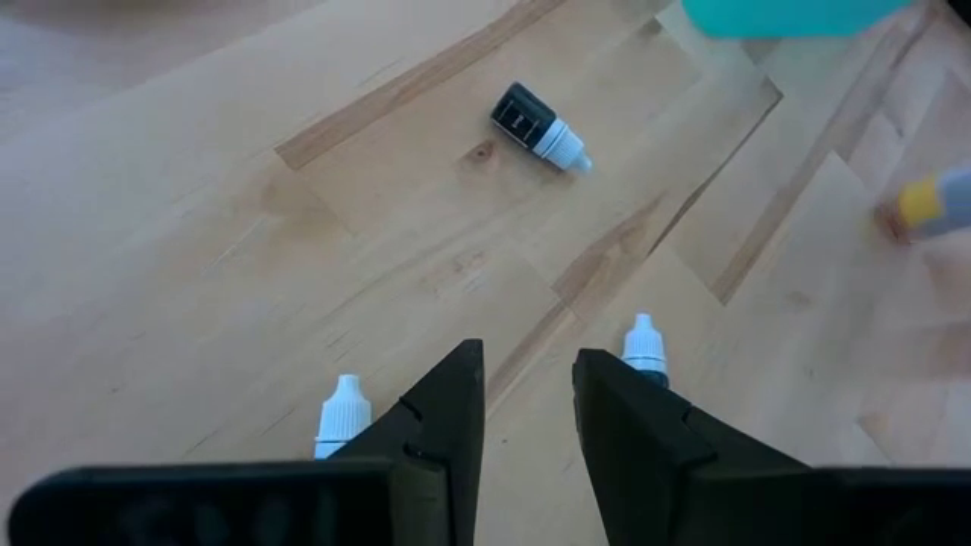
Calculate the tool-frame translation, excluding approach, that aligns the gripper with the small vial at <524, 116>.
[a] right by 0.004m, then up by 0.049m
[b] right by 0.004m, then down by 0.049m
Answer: [a] right by 0.004m, then up by 0.049m
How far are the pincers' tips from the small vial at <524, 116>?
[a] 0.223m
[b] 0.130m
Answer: [b] 0.130m
